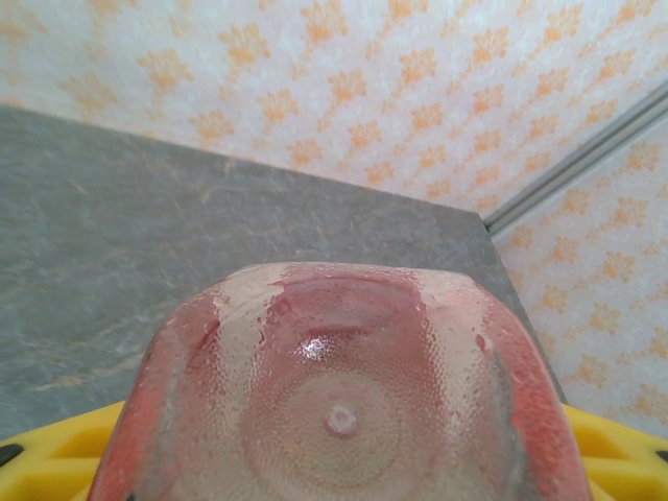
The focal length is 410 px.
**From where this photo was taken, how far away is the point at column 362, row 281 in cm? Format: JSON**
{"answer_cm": 7.6}

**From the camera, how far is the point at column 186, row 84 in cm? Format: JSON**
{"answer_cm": 48.7}

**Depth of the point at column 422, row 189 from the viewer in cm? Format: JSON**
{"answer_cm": 76.2}

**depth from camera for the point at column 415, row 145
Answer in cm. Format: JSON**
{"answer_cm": 66.0}

